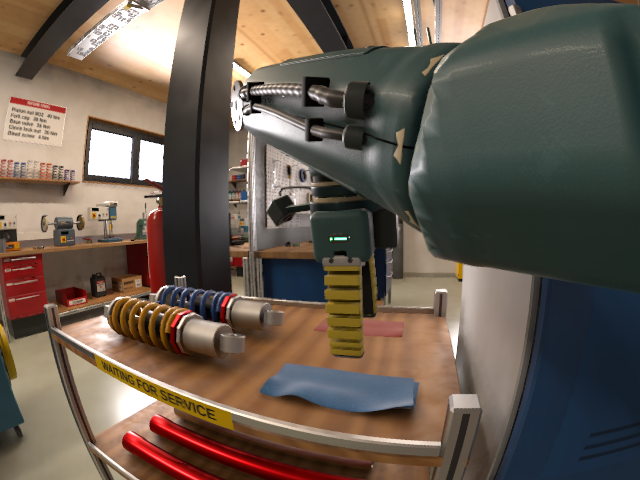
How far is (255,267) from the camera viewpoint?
181.1 cm

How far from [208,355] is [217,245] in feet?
2.22

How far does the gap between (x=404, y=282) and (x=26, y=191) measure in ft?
19.34

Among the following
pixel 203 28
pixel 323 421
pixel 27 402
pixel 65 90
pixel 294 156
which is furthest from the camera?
pixel 65 90

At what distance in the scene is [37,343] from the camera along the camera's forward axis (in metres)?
1.92

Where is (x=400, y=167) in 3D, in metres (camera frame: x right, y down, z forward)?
(0.022, -0.020, 0.078)

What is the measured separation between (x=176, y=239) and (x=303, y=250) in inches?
34.03

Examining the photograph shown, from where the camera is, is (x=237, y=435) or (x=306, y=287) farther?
(x=306, y=287)

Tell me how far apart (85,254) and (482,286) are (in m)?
4.62

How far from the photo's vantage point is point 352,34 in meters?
3.08

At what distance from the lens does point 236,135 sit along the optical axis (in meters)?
6.64

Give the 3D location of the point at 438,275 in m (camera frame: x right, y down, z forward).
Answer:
(2.233, 0.669, 5.385)

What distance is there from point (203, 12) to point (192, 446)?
149.9 cm

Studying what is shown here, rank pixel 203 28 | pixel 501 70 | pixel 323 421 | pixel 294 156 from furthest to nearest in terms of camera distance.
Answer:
pixel 203 28 → pixel 323 421 → pixel 294 156 → pixel 501 70

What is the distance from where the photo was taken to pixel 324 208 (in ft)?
0.85

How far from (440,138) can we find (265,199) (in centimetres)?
191.4

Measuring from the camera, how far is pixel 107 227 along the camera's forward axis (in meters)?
3.75

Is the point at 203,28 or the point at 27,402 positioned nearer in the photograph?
the point at 203,28

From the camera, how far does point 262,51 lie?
3423 mm

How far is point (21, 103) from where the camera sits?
7.083 feet

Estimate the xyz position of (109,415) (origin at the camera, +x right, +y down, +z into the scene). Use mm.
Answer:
(-1220, 1017, 1247)

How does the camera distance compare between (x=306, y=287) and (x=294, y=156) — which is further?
(x=306, y=287)

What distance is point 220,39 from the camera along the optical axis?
101.6 centimetres
